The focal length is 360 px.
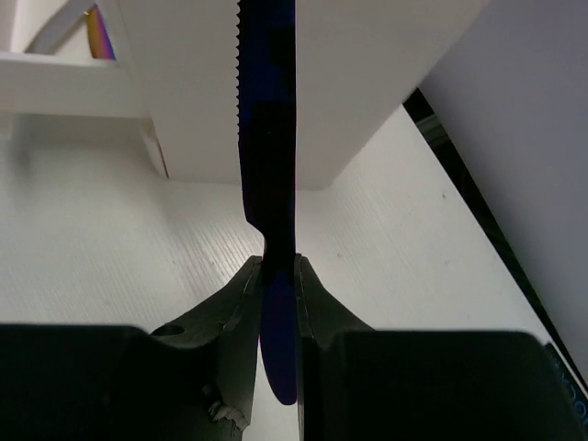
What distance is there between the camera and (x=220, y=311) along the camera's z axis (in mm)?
89

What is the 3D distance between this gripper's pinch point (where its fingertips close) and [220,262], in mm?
218

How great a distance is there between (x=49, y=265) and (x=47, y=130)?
134mm

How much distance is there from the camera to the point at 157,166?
1.144ft

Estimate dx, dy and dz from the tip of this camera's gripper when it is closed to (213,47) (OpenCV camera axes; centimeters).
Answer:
(-3.6, -11.1, 4.0)

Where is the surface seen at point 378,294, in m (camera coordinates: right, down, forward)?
(0.089, 0.073, 0.384)

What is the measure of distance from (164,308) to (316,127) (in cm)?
21.3

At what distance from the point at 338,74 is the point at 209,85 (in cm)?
7.9

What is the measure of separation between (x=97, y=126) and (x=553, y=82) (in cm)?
43.3

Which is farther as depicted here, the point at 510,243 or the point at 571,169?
the point at 510,243

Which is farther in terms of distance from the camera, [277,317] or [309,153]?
[309,153]

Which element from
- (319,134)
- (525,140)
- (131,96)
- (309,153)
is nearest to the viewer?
(131,96)

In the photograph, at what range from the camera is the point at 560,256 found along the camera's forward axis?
381mm

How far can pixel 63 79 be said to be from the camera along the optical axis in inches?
9.11

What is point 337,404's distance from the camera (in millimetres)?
39

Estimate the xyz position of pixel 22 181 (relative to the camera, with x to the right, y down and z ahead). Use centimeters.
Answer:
(-25.6, -4.2, 33.5)

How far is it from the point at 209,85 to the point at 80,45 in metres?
0.152

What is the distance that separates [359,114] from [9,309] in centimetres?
33.3

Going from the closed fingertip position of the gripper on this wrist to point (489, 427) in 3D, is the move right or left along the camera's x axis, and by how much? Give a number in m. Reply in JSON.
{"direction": "right", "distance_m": 0.022}

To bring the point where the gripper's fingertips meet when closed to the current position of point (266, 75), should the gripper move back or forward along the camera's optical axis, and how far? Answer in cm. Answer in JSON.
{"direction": "back", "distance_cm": 3.9}

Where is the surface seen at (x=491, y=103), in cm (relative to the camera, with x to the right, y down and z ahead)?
(21.5, -13.4, 38.8)

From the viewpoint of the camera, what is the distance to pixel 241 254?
1.189 ft

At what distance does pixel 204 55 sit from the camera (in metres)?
0.195

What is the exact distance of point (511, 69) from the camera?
352mm

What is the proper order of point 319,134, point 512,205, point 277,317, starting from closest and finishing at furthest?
point 277,317, point 319,134, point 512,205

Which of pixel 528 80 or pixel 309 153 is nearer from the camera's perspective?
pixel 309 153

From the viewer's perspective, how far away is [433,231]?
0.419 meters
